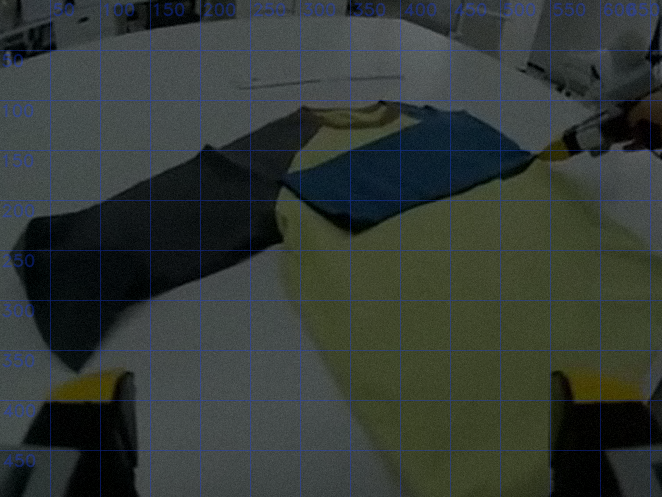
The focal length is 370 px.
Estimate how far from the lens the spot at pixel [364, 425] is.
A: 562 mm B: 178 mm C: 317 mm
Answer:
B: 178 mm
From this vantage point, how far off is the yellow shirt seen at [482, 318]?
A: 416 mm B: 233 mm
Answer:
B: 233 mm
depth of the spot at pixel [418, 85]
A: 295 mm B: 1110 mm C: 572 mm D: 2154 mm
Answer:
C: 572 mm
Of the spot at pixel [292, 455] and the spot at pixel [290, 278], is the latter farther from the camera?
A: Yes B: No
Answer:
A: Yes
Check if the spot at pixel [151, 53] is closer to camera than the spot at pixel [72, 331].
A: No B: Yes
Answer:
A: No
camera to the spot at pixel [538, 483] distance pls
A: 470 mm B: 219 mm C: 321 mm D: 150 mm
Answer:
D: 150 mm
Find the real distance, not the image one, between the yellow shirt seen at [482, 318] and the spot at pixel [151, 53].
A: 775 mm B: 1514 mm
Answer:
A: 775 mm
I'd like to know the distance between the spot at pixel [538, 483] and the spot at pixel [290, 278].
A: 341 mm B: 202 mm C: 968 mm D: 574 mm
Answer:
B: 202 mm
